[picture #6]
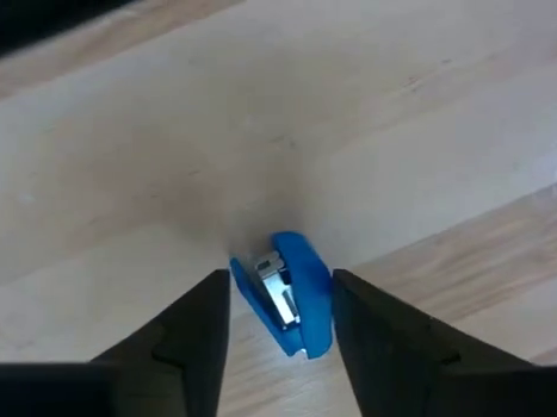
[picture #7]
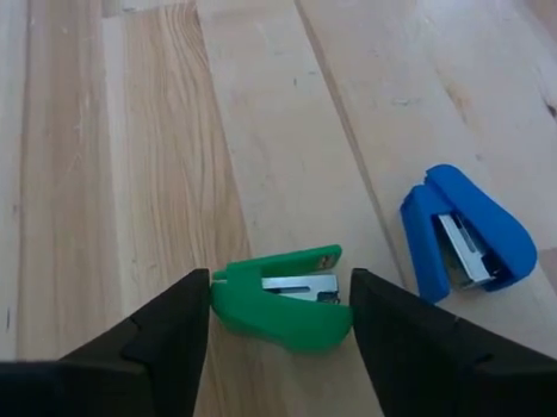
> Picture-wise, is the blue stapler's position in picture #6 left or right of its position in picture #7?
left
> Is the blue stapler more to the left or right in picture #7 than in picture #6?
right
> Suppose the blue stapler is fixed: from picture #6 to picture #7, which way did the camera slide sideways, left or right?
left
